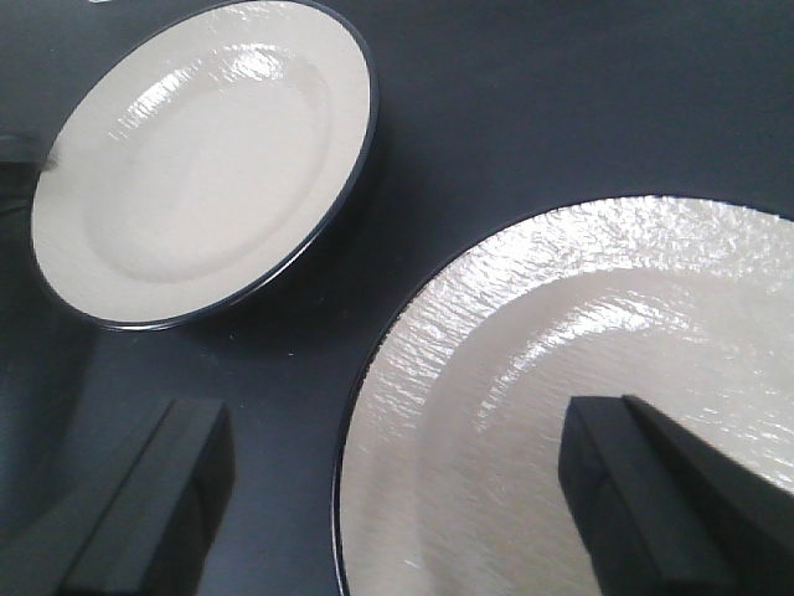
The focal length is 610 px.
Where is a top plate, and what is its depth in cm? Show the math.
Pixel: (205, 160)
Edges: (65, 301), (343, 23)
Size in the image = √((343 − 65)² + (301 − 23)²) = 393 px
Actual size ≈ 20.5 cm
Distance = focal length × actual size ÷ size in the image = 610 × 20.5 ÷ 393 = 31.8 cm
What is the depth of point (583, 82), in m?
0.348
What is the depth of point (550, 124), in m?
0.342
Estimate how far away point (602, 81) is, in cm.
34.5
